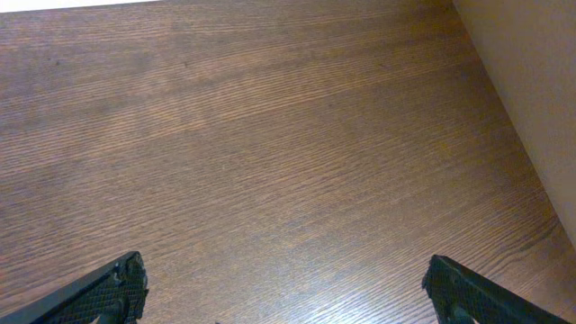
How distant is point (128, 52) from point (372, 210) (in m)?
0.299

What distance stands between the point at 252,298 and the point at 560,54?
470 millimetres

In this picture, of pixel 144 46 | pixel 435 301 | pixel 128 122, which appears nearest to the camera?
pixel 435 301

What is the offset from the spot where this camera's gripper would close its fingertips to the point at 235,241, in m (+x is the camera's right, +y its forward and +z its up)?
(-0.046, 0.175, -0.040)

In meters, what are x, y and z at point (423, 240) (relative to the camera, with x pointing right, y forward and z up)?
(0.158, 0.332, -0.091)

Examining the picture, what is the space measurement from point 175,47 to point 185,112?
0.073 meters

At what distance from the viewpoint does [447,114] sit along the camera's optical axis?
0.396m

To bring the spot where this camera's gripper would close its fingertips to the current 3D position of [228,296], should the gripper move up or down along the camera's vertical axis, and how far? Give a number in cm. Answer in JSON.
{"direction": "down", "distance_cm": 8.5}

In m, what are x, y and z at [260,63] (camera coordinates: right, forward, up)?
(-0.028, 0.327, 0.109)

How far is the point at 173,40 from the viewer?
0.988 ft

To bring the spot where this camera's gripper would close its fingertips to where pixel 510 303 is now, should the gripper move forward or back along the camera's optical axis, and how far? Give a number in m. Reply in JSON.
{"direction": "back", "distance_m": 0.032}

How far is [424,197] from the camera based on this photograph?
1.140 ft

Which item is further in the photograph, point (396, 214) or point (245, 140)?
point (396, 214)

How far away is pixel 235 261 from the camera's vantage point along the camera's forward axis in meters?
0.265

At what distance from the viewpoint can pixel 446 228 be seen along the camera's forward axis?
346 mm

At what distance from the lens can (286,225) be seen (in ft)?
0.945

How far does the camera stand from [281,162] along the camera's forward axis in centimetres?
30.4

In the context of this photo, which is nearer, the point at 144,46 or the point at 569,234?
the point at 144,46

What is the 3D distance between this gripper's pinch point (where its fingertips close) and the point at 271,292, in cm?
19.3

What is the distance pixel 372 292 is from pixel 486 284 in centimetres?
25.2

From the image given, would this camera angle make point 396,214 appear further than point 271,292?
Yes

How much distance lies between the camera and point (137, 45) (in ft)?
0.945

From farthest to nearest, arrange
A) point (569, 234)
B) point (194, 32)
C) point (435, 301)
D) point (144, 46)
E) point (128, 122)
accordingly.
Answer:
point (569, 234) → point (194, 32) → point (144, 46) → point (128, 122) → point (435, 301)

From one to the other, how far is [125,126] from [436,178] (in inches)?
13.79

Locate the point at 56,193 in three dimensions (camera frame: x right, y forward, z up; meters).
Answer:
(-0.187, 0.236, -0.027)

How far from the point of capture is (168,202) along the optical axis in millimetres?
261

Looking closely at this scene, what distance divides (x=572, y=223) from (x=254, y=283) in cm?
44.9
